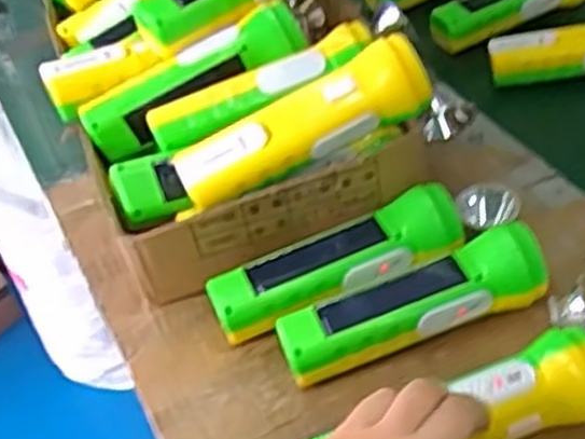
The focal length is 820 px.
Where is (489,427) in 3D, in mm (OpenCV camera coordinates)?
(100, 105, 399)

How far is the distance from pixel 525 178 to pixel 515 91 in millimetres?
145

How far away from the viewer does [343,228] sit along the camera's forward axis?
0.541 meters

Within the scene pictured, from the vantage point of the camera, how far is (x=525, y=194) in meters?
0.592

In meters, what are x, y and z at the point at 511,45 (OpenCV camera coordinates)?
(0.191, -0.151, 0.711)

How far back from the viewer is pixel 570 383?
40.4 cm

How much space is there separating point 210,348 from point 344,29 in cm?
24.1

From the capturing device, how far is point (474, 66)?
752 millimetres

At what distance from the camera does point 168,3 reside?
60.8 cm

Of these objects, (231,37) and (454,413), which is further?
(231,37)

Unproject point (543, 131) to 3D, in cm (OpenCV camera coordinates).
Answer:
(22.5, -8.0, 72.0)

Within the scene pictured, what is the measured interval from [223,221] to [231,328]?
0.067 metres

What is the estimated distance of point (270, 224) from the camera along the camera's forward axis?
21.02 inches

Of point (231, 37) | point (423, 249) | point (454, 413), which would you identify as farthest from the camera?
point (231, 37)

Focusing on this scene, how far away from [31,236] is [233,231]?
0.857 m

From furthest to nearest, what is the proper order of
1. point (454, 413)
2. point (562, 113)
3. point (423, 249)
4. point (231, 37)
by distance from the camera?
point (562, 113) > point (231, 37) > point (423, 249) > point (454, 413)

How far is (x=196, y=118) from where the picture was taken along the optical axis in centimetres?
57.8

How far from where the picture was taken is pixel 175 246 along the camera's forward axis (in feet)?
1.732

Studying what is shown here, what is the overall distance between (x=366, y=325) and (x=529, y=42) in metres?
0.353

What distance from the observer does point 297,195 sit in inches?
20.84

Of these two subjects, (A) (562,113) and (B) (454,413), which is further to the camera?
(A) (562,113)

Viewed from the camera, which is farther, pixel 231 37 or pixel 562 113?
pixel 562 113

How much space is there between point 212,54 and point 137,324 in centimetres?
19.6
